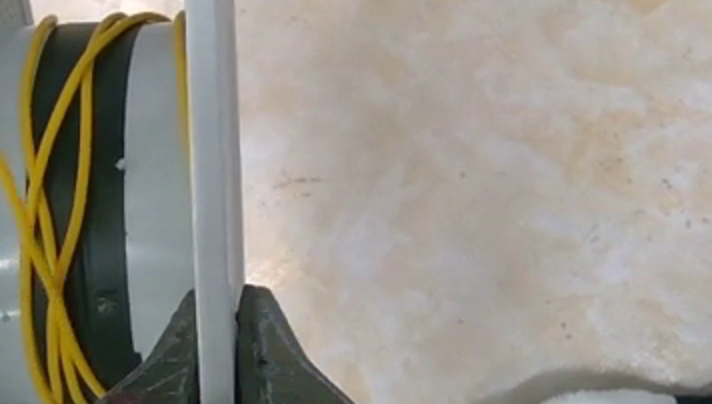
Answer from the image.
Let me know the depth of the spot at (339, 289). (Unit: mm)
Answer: 445 mm
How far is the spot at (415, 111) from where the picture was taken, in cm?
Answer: 44.2 cm
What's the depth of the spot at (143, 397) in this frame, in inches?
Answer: 3.7 in
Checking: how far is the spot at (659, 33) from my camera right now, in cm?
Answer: 42.6 cm
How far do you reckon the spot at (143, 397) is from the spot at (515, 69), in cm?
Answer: 36.6 cm
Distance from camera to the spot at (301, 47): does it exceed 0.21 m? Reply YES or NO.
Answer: YES
